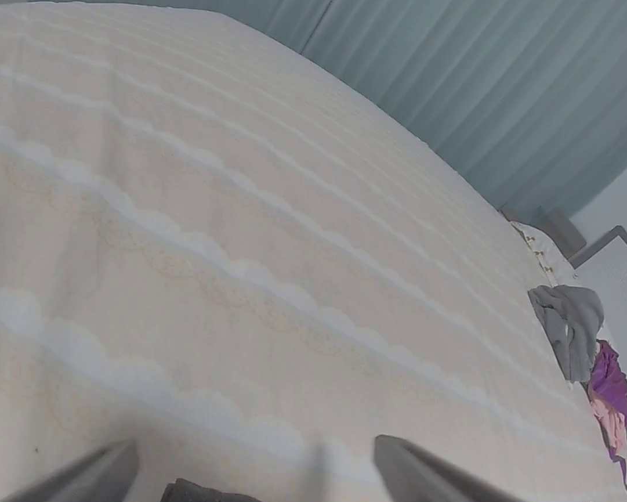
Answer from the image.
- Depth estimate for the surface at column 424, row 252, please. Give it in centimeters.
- 33.0 cm
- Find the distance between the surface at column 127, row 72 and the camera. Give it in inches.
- 9.2 in
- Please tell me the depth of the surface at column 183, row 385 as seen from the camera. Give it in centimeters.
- 9.7 cm
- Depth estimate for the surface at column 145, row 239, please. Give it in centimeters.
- 12.9 cm
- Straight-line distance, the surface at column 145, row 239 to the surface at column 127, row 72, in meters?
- 0.218 m
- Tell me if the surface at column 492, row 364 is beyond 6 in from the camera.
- Yep
